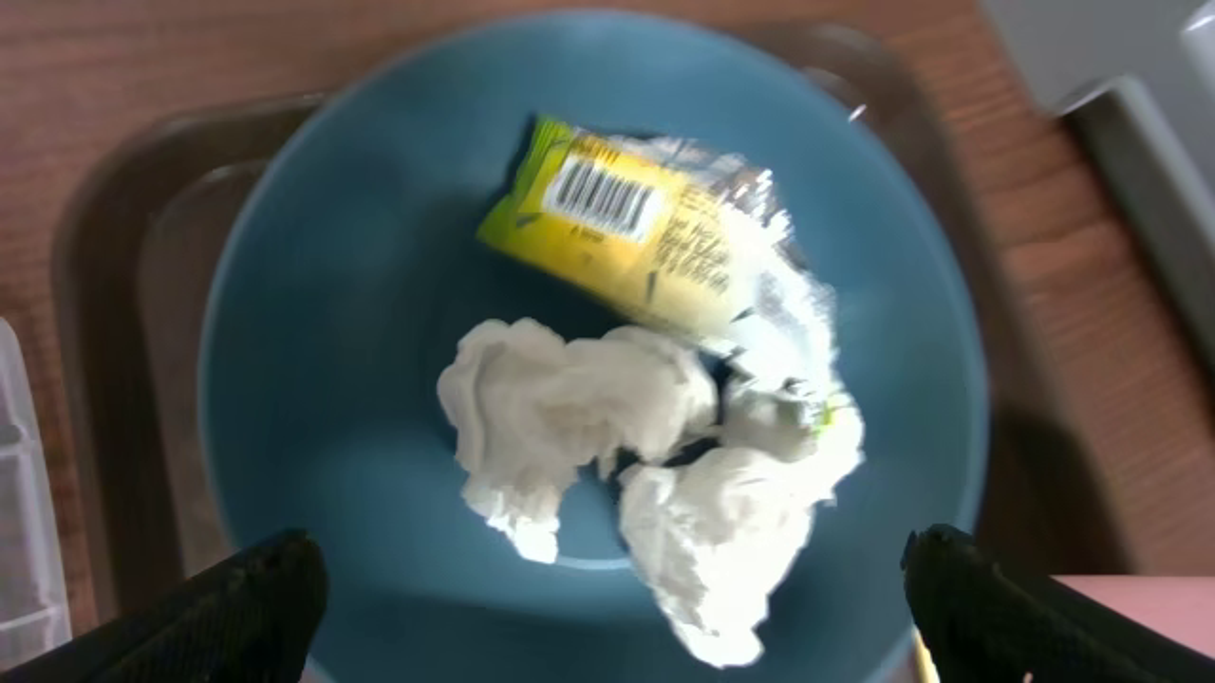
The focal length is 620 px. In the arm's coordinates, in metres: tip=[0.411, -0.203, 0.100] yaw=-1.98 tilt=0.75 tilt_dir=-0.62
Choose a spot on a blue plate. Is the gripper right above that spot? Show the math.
Blue plate: at (361, 277)
Spot straight below the gripper: (553, 540)
Offset right in the image ≈ -0.059 m
Offset up in the image ≈ 0.073 m
Image right, in the arm's axes = (cos(yaw), sin(yaw)) = (cos(-1.98), sin(-1.98)) = (-0.398, -0.917)
Image up, in the arm's axes = (-sin(yaw), cos(yaw)) = (0.917, -0.398)
Move = offset right × image right + offset up × image up = -0.059 × (-0.398, -0.917) + 0.073 × (0.917, -0.398) = (0.090, 0.025) m
New position = tip + move = (0.411, -0.203) + (0.090, 0.025) = (0.501, -0.178) m
Length of the move = √(0.090² + 0.025²) = 0.093 m
Lined up (within 0.02 m)? 0.093 ≥ 0.02, so no
